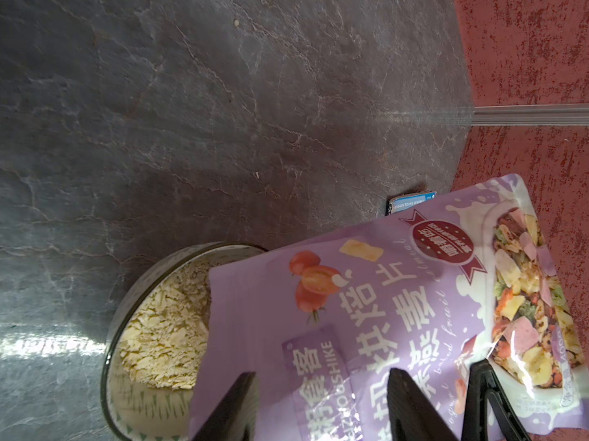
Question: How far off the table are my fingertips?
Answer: I'd estimate 148 millimeters.

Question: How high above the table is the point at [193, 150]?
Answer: It's 0 millimeters up.

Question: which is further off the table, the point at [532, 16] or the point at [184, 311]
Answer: It's the point at [532, 16].

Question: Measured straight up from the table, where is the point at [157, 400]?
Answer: It's 39 millimeters up.

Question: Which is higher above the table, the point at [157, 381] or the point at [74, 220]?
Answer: It's the point at [157, 381].

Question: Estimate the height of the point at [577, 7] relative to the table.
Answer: Its height is 166 millimeters.

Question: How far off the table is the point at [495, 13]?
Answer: Its height is 52 millimeters.

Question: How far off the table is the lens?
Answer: The camera is at 194 millimeters.

